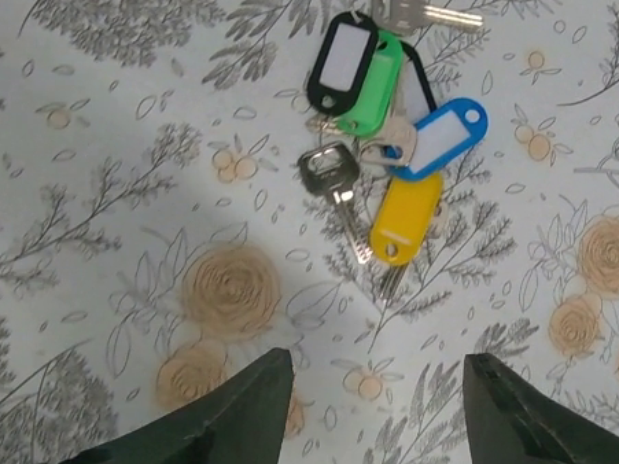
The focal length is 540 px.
In this image, how far are the gripper's fingertips from the green tag near <364, 120>? Give it in inches. Round it.
Answer:
5 inches
